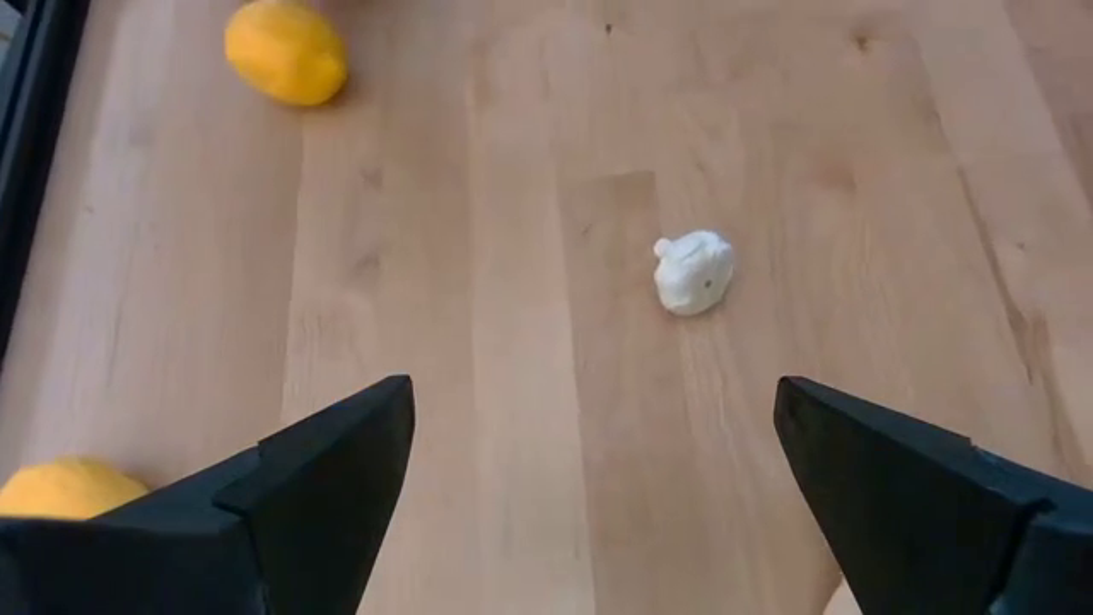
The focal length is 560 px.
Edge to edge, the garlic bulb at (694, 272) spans 3.4 centimetres.
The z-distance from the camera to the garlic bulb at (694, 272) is 22.6 centimetres.
